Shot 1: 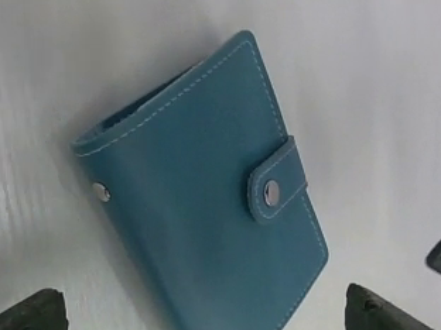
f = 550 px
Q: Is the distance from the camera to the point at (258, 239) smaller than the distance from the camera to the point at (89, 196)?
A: No.
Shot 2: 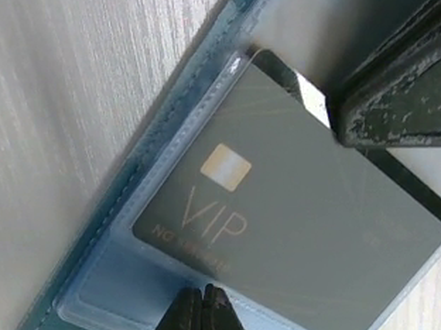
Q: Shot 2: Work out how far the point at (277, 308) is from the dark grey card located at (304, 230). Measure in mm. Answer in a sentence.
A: The distance from the point at (277, 308) to the dark grey card located at (304, 230) is 24 mm.
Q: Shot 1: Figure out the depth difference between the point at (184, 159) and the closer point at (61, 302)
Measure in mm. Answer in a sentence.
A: From the viewpoint, the point at (184, 159) is farther than the point at (61, 302) by approximately 35 mm.
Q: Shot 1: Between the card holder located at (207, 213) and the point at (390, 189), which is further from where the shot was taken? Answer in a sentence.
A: Of the point at (390, 189) and the card holder located at (207, 213), the more remote from the camera is the point at (390, 189).
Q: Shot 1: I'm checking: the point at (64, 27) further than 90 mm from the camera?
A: Yes.
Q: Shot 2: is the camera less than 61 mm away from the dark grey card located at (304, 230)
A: No.
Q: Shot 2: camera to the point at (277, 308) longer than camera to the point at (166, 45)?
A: Yes.
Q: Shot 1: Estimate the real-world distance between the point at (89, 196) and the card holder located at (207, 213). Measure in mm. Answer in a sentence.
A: The point at (89, 196) and the card holder located at (207, 213) sit about 38 mm from each other.
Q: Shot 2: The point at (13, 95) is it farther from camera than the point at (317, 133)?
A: No.
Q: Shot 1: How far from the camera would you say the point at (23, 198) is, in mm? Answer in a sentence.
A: The depth of the point at (23, 198) is 155 mm.
